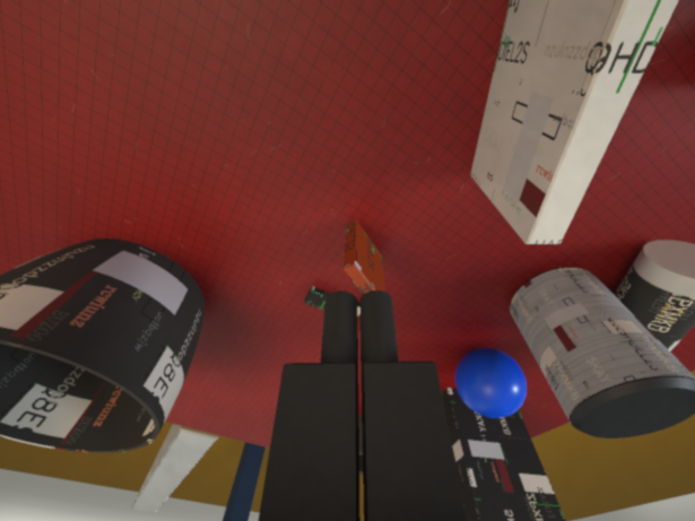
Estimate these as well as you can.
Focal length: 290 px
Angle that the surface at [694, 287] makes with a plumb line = 64°
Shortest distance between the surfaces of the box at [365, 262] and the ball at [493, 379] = 5.6 inches
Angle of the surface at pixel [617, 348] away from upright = 0°
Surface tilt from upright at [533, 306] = 0°
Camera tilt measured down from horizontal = 54°
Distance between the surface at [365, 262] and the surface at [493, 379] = 6.9 inches
